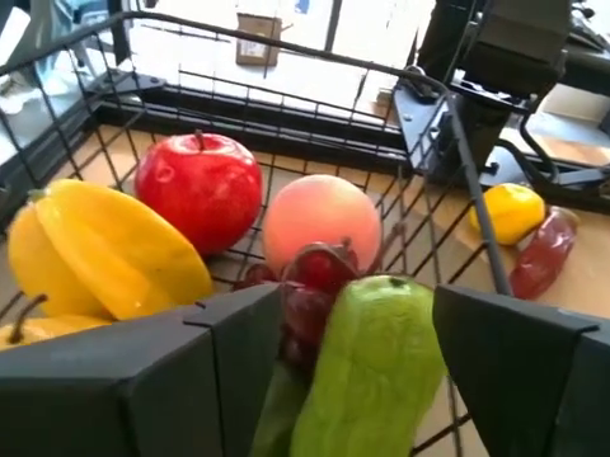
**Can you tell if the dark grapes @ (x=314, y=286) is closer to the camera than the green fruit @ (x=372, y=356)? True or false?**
False

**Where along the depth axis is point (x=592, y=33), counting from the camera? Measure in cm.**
Around 76.6 cm.

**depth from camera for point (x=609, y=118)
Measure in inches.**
That's 111.9 in.

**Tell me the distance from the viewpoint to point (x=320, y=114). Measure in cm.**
Close to 43.6 cm.

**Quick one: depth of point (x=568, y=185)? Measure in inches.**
About 15.9 in.

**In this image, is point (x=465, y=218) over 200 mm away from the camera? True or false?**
True

